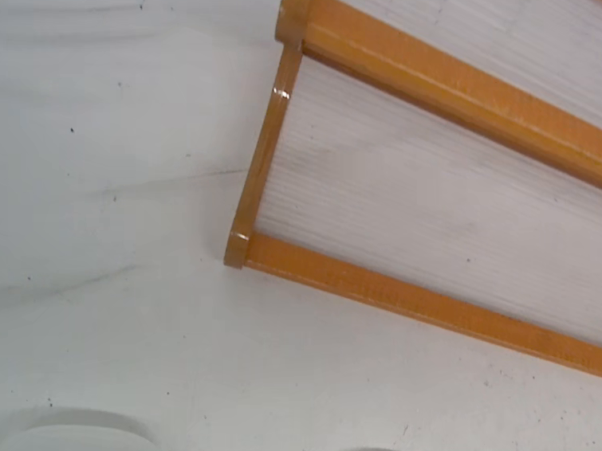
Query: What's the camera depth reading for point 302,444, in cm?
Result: 31.2 centimetres.
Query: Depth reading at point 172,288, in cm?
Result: 33.6 centimetres.
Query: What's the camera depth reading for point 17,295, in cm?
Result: 31.7 centimetres.
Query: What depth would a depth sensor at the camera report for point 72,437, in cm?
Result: 28.8 centimetres.
